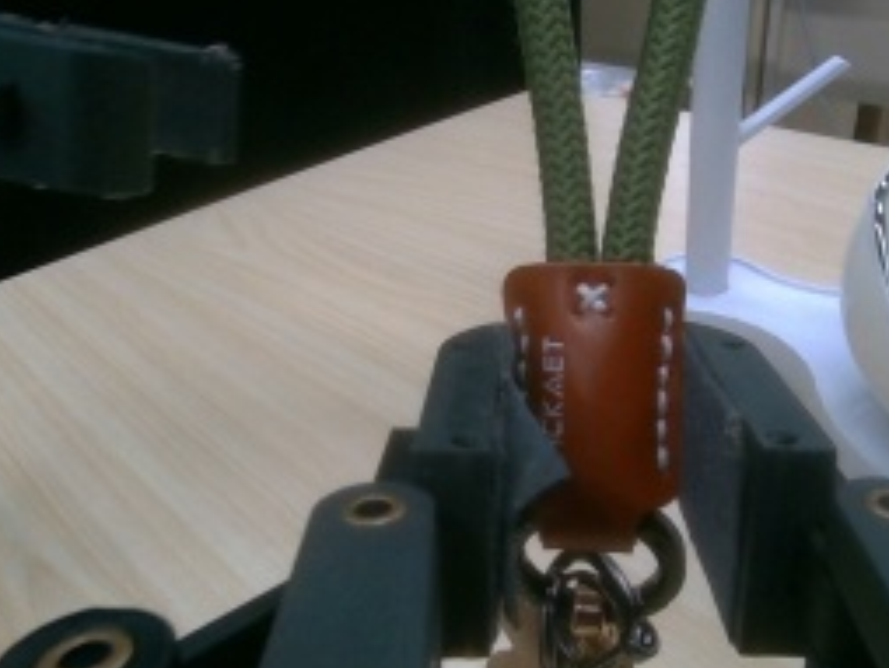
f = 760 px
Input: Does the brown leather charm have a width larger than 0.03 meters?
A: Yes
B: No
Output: B: No
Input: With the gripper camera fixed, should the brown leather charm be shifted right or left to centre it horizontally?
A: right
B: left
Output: B: left
